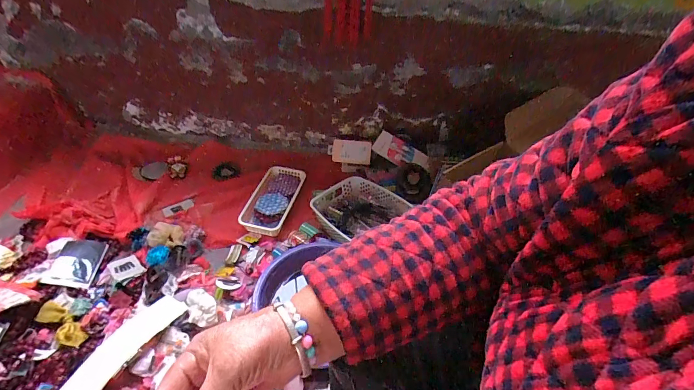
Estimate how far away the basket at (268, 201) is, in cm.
109.1
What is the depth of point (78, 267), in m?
0.893
